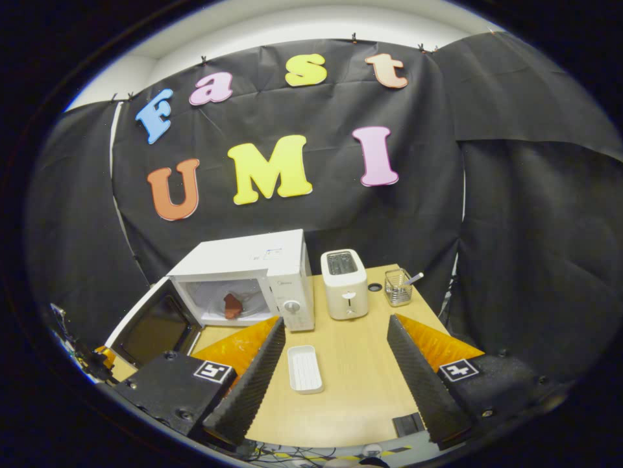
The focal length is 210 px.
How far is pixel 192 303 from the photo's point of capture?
54.2 centimetres

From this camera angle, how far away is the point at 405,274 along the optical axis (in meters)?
0.66

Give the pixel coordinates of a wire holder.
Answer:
(397, 287)

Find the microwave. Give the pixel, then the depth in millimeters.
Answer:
[248,266], 510 millimeters

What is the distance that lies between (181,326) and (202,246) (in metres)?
0.36

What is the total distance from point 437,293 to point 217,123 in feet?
5.23

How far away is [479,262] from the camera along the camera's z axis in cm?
76.2

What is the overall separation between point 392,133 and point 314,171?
404mm

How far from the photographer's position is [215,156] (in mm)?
834

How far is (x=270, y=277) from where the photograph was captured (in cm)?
47.3

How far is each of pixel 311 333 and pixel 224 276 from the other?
0.31 meters

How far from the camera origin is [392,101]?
2.331 ft

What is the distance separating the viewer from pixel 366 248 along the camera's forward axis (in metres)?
0.94

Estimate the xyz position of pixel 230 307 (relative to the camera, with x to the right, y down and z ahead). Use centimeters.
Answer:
(-28.5, 28.0, 63.3)

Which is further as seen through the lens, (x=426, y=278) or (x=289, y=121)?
(x=426, y=278)

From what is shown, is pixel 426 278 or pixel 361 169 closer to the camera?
pixel 361 169

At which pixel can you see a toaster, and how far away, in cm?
(344, 292), 54.3 cm

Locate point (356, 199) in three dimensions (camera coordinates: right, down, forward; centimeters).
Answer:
(19.2, -16.7, 86.5)

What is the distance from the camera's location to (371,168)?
82.6 cm

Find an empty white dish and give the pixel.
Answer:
(304,368)
